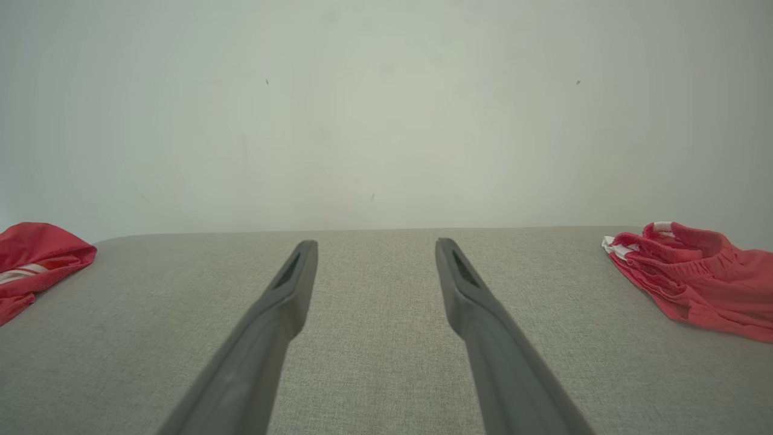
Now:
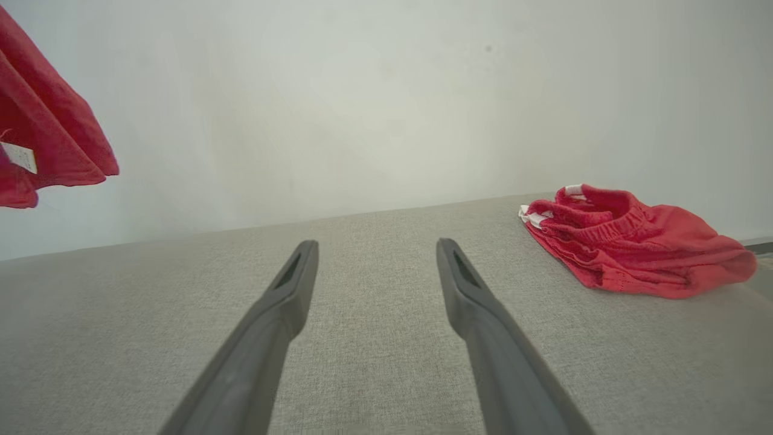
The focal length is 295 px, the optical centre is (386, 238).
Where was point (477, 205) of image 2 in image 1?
[558, 231]
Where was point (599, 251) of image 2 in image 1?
[686, 287]
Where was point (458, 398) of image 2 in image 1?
hidden
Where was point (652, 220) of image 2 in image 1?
[744, 263]
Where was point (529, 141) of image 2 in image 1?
[613, 174]
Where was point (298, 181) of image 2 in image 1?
[382, 194]
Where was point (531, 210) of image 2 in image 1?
[617, 242]
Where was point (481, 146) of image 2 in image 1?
[561, 175]
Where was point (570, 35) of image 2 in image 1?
[665, 74]
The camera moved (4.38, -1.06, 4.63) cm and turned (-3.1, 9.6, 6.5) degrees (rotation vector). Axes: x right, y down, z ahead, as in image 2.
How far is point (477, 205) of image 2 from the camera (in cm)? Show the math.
Match in image 1: (558, 231)
Lens distortion: small
With the camera's turn undone = (558, 231) rotated by (3.1, -9.6, -6.5) degrees = (495, 201)
Shift in x = 495 - 477 = 18 px
Pixels from centre = 495 - 386 = 109 px
Depth = (focal length * move right - pixels from centre * move ahead) / shift = (295 * 4.38 - 109 * 4.63) / 18 = (1292.1 - 504.67) / 18 = 787.43 / 18 = 43.7 cm
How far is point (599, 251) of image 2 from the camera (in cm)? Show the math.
Match in image 1: (686, 287)
Lens distortion: too large to triangulate
Estimated depth ≈ 24.8 cm
